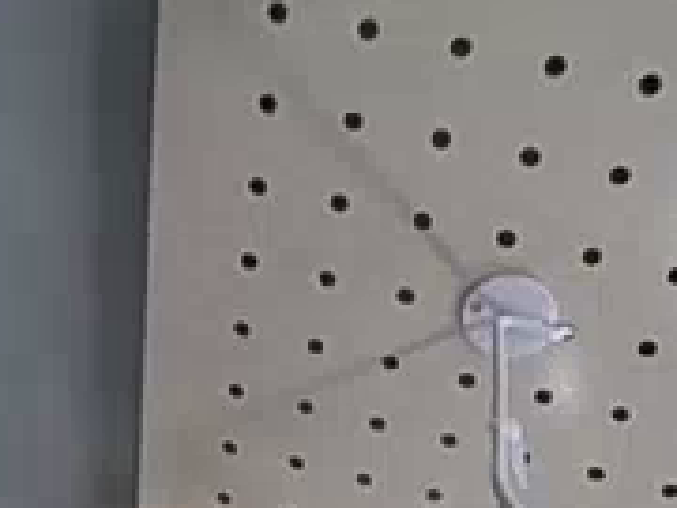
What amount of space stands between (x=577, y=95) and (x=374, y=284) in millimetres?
92

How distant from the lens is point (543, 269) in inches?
11.02

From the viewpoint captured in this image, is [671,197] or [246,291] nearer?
[671,197]

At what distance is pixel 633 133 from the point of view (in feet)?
0.84

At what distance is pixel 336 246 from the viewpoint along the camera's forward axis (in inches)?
11.43

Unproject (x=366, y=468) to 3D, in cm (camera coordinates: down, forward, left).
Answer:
(8.8, 32.8, -1.1)

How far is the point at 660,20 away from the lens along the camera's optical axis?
0.797 ft

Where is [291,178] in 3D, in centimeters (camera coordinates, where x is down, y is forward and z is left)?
(-2.5, 28.3, 1.6)

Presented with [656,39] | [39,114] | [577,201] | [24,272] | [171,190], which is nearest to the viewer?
[656,39]

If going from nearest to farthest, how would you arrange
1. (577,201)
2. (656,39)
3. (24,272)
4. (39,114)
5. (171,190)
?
(656,39), (577,201), (171,190), (39,114), (24,272)

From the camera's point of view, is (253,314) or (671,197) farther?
(253,314)

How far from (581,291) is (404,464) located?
10.1 cm

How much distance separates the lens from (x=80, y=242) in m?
0.34

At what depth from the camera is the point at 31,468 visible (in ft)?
1.32

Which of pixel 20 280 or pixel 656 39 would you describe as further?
pixel 20 280

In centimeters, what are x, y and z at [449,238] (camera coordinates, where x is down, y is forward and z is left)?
(-0.5, 28.2, -3.8)

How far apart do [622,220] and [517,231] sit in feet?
0.11

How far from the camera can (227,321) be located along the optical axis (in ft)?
1.02

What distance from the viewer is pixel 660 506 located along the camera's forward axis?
31.1cm

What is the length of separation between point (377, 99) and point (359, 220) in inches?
1.65

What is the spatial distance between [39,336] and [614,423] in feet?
0.82

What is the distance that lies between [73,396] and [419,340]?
17.6 centimetres

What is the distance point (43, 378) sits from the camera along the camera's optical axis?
37.6 centimetres
